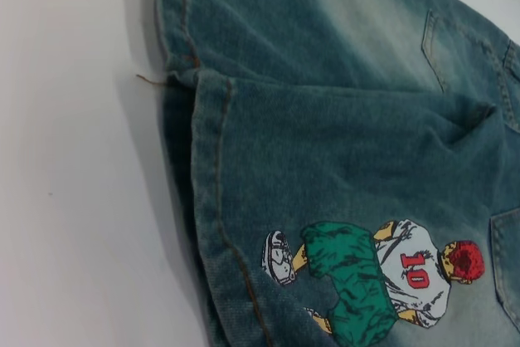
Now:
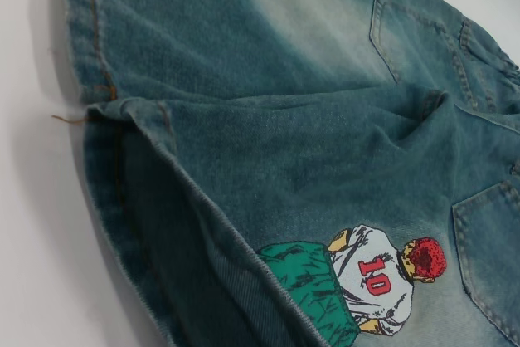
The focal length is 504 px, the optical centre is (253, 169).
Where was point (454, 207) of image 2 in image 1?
[492, 218]
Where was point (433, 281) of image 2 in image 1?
[470, 282]
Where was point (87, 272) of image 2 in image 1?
[163, 220]
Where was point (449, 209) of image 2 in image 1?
[488, 219]
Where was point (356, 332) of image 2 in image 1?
[394, 318]
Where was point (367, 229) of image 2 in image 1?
[412, 224]
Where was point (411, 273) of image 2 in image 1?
[450, 273]
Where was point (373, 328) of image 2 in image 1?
[411, 317]
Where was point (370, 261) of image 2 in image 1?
[411, 255]
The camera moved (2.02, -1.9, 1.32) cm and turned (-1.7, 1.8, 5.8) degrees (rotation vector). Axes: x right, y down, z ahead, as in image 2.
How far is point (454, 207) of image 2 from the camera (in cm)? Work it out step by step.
Same point in image 1: (492, 218)
Lens distortion: small
With the camera's turn undone = (492, 218) rotated by (1.7, -1.8, -5.8) degrees = (475, 179)
Parallax in y = 179 − 207 = -28 px
Pixels from centre = 179 − 169 = 10 px
Depth = (focal length × move down − pixels from centre × move ahead) / parallax = (504 × (-1.9) − 10 × 1.32) / (-28) = (-957.6 − 13.2) / (-28) = -970.8 / (-28) = 34.7 cm
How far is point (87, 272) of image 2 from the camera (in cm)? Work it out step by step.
Same point in image 1: (163, 220)
Lens distortion: small
With the camera's turn undone = (163, 220) rotated by (1.7, -1.8, -5.8) degrees = (152, 215)
Parallax in x = 152 − 87 = 65 px
Pixels from centre = 152 − 253 = -101 px
Depth = (focal length × move right − pixels from centre × move ahead) / parallax = (504 × 2.02 − (-101) × 1.32) / 65 = (1018.08 − (-133.32)) / 65 = 1151.4 / 65 = 17.7 cm
